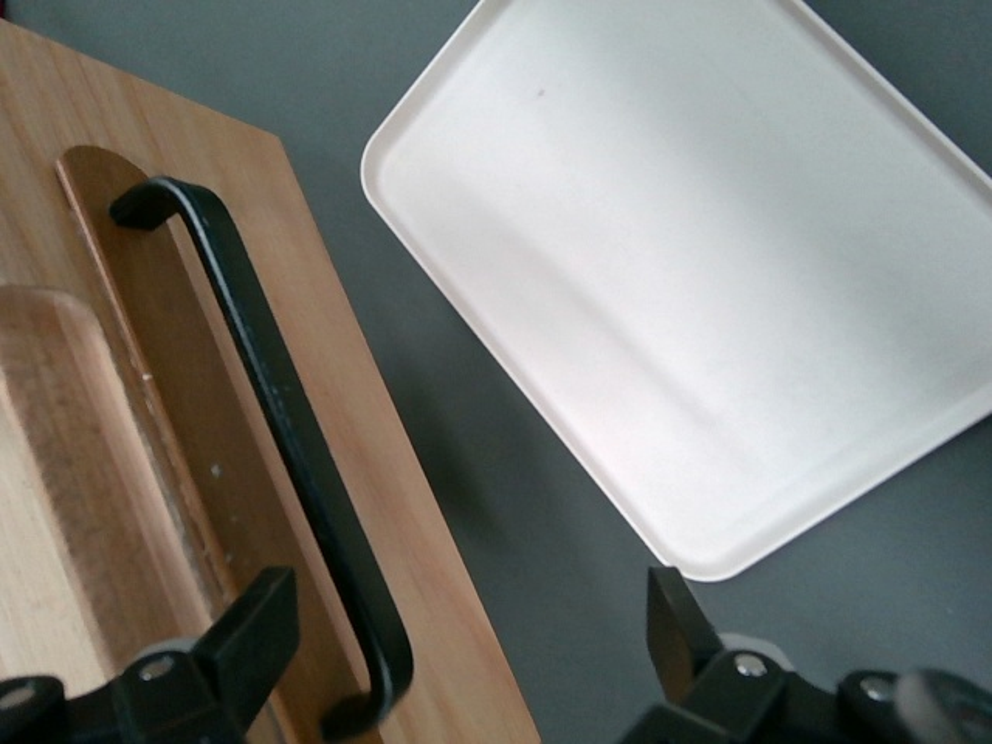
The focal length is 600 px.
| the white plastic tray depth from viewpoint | 0.36m |
